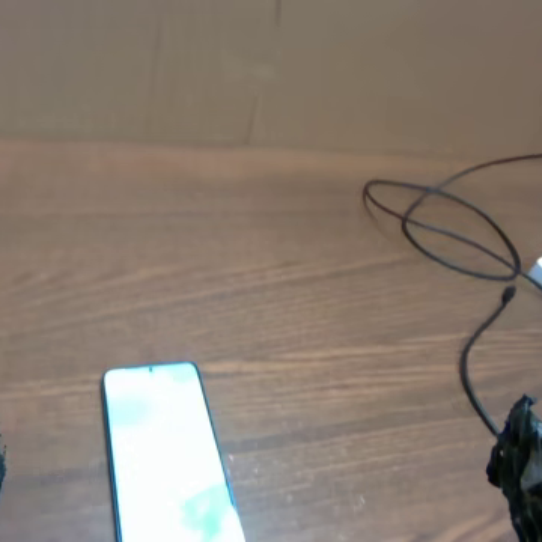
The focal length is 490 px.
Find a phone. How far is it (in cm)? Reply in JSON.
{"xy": [175, 505], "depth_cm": 31.0}
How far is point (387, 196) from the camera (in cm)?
69.0
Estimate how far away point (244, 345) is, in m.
0.431
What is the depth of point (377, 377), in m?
0.437
